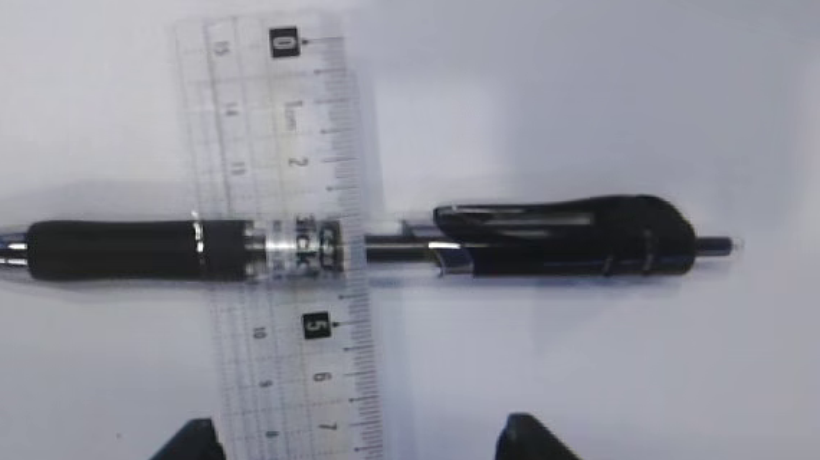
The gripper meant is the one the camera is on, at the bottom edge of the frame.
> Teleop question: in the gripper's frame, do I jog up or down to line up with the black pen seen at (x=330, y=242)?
Up.
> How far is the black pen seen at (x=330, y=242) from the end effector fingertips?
~3.5 cm.
